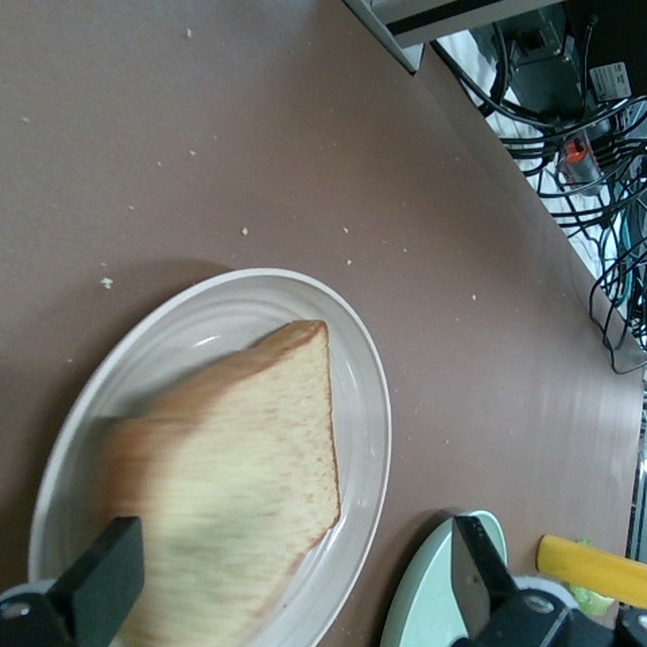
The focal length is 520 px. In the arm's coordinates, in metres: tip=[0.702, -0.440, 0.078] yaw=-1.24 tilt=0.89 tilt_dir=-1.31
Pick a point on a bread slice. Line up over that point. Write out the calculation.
Bread slice: pixel (224, 471)
Going straight down, the gripper lands at: (204, 486)
Error right in the picture: about 0.010 m
Error up in the picture: about 0.003 m
Picture right, in the arm's axes = (cos(yaw), sin(yaw)) = (cos(-1.24), sin(-1.24)) = (0.325, -0.946)
Picture up, in the arm's axes = (-sin(yaw), cos(yaw)) = (0.946, 0.325)
Move = error right * picture right + error up * picture up = 0.010 * (0.325, -0.946) + 0.003 * (0.946, 0.325) = (0.006, -0.008) m
New position = tip + move = (0.702, -0.440) + (0.006, -0.008) = (0.708, -0.448) m
Length of the move = sqrt(0.006^2 + (-0.008)^2) = 0.010 m
Already lined up (within 0.02 m)? 0.010 < 0.02, so yes
